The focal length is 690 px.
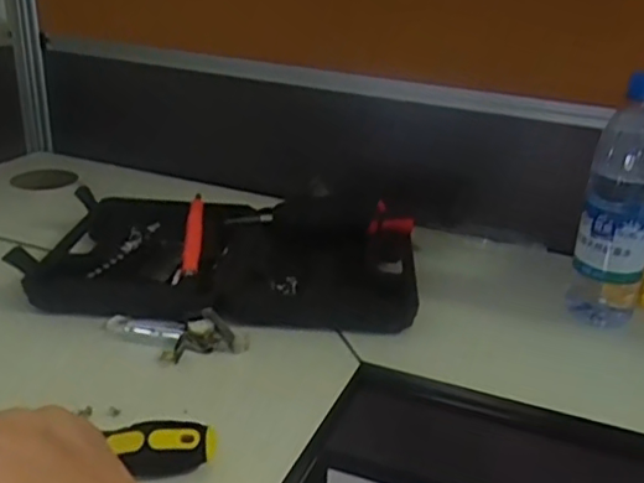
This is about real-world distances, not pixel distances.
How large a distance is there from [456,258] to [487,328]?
13.4 cm

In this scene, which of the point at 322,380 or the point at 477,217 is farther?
the point at 477,217

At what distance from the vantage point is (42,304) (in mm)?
607

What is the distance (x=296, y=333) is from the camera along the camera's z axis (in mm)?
583

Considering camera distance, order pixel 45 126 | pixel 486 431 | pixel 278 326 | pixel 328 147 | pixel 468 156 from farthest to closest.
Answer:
pixel 45 126, pixel 328 147, pixel 468 156, pixel 278 326, pixel 486 431

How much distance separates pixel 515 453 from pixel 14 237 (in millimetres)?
560

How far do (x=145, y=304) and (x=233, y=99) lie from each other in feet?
1.069

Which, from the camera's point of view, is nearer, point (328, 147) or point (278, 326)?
point (278, 326)

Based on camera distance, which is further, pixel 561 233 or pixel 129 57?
pixel 129 57

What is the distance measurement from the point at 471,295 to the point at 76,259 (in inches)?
14.46

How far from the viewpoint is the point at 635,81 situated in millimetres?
528

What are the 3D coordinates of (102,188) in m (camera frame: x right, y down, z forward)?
(-0.287, -0.069, 0.925)

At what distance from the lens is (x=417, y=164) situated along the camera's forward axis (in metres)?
0.751

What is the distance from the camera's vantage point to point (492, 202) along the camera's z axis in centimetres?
73.6

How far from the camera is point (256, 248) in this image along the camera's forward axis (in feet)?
2.236

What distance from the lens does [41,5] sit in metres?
0.947

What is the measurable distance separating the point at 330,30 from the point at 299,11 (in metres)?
0.037

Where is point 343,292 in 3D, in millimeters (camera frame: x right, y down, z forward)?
(20, 47, 638)

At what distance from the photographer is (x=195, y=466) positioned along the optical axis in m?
0.430

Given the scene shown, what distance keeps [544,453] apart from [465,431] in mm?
63

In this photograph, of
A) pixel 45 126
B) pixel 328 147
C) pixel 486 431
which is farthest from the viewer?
pixel 45 126

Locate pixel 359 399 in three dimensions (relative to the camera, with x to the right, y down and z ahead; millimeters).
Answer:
(32, 135, 590)

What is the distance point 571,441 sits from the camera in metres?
0.508
